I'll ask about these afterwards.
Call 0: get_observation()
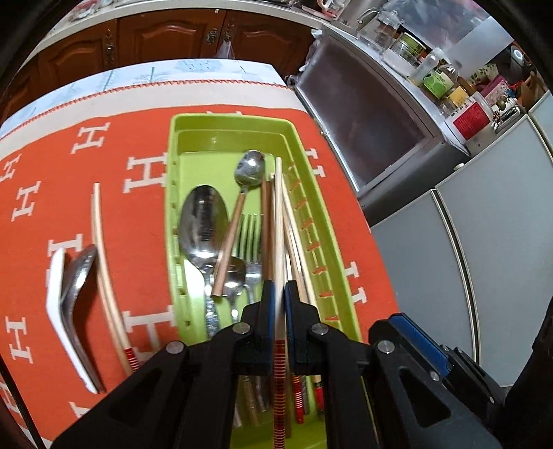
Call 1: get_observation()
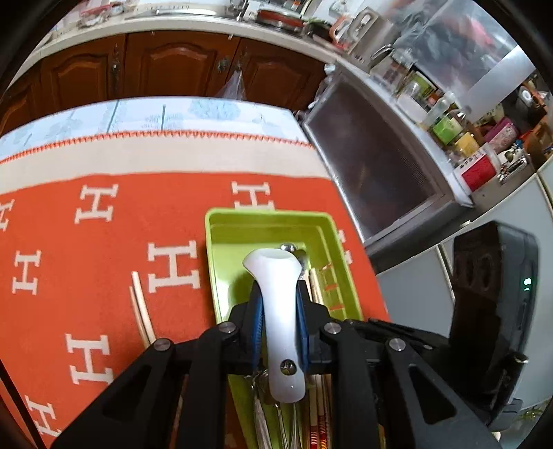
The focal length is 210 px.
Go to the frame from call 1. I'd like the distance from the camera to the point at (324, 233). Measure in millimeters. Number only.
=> 207
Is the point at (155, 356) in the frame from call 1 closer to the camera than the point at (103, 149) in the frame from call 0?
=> yes
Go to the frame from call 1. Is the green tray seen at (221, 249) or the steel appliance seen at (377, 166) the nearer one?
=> green tray
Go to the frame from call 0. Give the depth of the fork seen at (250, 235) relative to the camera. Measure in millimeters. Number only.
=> 180
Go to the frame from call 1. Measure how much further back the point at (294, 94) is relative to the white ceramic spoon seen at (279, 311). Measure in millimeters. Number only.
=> 611
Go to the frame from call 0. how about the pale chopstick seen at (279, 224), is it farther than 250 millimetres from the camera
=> no
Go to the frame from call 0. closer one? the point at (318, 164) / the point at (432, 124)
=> point at (318, 164)
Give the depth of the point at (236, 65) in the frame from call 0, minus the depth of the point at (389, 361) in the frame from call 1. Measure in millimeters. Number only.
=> 252
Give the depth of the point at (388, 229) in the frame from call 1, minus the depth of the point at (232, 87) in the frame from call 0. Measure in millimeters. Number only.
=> 256
